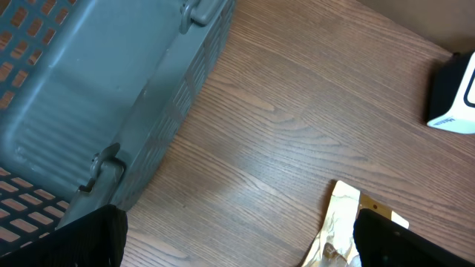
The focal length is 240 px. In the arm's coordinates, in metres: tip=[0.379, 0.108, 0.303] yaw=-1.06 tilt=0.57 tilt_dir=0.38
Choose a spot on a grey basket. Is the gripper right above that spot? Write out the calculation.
Grey basket: at (107, 60)
Spot straight below the gripper: (222, 173)
Offset right in the picture ≈ -0.192 m
Offset up in the picture ≈ 0.185 m
Picture right, in the arm's axes = (cos(yaw), sin(yaw)) = (cos(-1.06), sin(-1.06)) = (0.489, -0.872)
Picture up, in the arm's axes = (-sin(yaw), cos(yaw)) = (0.872, 0.489)
Move = offset right × picture right + offset up × picture up = -0.192 × (0.489, -0.872) + 0.185 × (0.872, 0.489) = (0.067, 0.258) m
Target = tip + move = (0.379, 0.108) + (0.067, 0.258) = (0.446, 0.366) m
Distance to move = √(0.067² + 0.258²) = 0.267 m
Lined up (within 0.02 m)? 0.267 ≥ 0.02, so no
